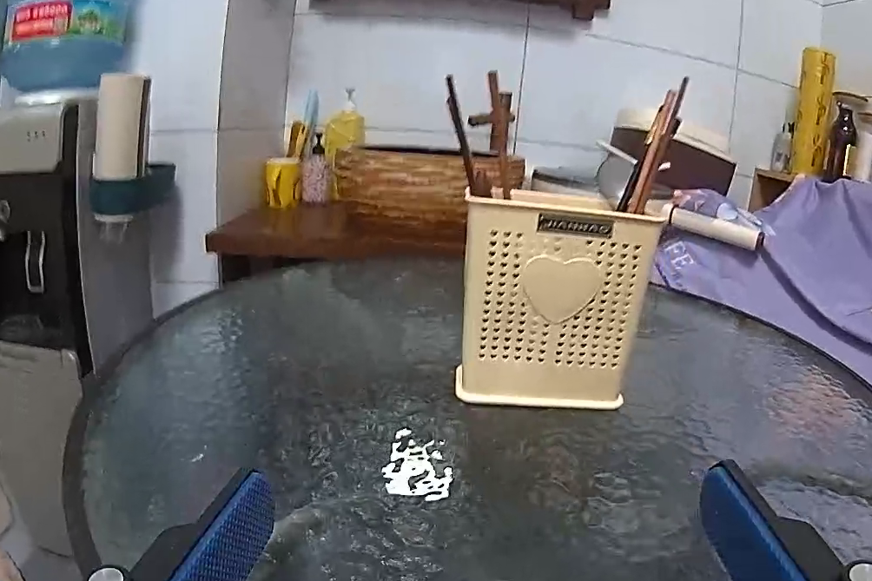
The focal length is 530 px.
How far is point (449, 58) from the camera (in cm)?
120.8
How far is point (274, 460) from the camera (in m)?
0.312
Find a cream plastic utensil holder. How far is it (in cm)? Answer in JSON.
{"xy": [556, 309], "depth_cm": 38.0}
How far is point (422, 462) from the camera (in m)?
0.330
